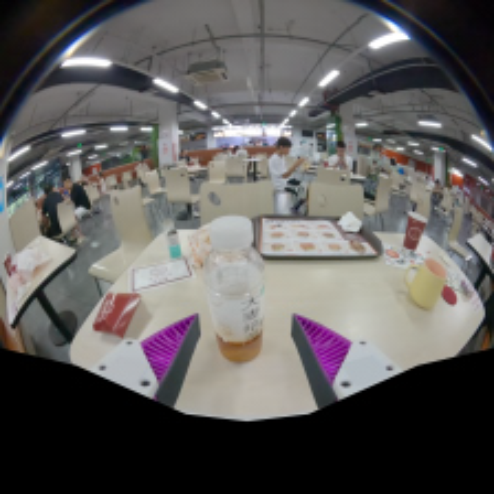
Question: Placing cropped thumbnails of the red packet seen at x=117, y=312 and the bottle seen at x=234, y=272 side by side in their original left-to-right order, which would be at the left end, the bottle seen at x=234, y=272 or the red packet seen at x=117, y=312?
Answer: the red packet

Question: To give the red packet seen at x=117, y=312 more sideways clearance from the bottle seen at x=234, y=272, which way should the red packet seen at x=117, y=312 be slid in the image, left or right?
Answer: left

